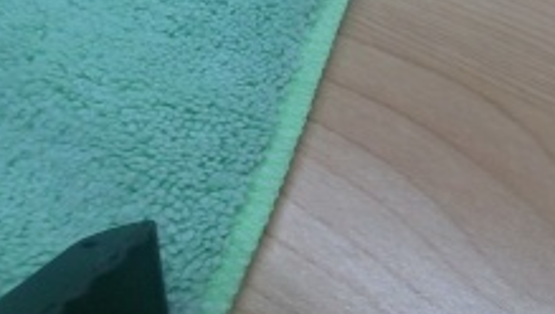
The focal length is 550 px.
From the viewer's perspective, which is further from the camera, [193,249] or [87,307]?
[193,249]

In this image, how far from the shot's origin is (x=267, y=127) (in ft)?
0.349

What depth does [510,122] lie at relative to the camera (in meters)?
0.111

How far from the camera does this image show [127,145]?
0.108 m

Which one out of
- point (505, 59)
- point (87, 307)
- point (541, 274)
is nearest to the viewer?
point (87, 307)

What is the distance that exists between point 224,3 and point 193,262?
0.057 metres

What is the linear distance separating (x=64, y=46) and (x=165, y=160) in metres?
0.038

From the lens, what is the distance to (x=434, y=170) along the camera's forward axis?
0.357 feet

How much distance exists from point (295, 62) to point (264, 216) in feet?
0.106

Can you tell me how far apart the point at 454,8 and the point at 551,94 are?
32 mm

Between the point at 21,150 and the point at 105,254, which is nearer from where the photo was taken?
the point at 105,254

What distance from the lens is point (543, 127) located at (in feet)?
0.359

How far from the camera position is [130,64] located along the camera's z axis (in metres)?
0.118

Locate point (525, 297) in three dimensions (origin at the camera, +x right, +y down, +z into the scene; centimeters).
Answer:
(4.5, 2.5, 9.2)

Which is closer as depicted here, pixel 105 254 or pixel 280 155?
pixel 105 254

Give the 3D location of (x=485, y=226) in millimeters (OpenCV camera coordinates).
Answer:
(40, 13, 101)

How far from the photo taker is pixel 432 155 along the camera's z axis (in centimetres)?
11.1

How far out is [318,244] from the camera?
0.345 ft

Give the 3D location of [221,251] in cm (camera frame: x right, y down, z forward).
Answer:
(-1.0, 1.8, 10.5)

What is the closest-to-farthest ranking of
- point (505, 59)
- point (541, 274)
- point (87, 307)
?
point (87, 307) < point (541, 274) < point (505, 59)

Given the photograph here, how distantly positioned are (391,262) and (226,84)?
0.046 metres

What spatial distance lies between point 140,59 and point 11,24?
0.104 feet

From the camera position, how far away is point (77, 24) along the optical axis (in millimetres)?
127
